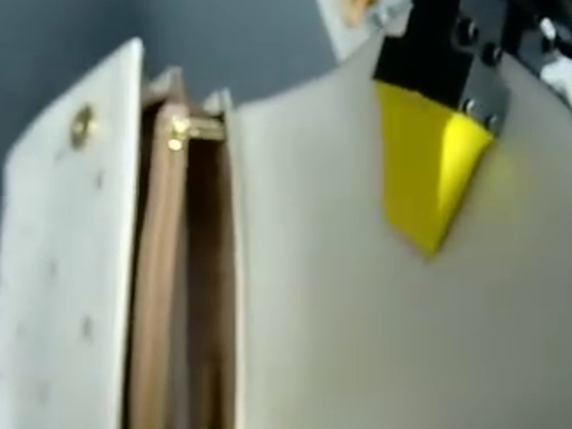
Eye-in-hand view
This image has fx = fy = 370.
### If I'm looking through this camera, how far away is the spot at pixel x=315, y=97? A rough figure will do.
14 centimetres.

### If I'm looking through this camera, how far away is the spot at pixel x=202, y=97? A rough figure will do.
30 centimetres.

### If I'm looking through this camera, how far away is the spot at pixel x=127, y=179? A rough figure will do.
10 centimetres.

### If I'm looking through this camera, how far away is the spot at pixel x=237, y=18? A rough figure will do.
37 centimetres.

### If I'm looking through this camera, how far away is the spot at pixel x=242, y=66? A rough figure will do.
36 centimetres.

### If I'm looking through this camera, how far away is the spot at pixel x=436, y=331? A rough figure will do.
9 centimetres.

